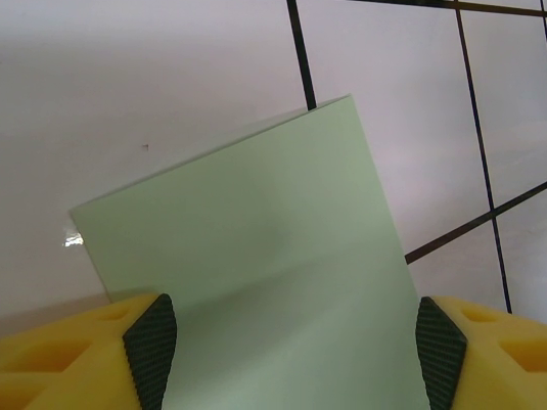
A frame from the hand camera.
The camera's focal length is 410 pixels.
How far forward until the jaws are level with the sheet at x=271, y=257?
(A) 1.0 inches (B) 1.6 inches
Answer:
A
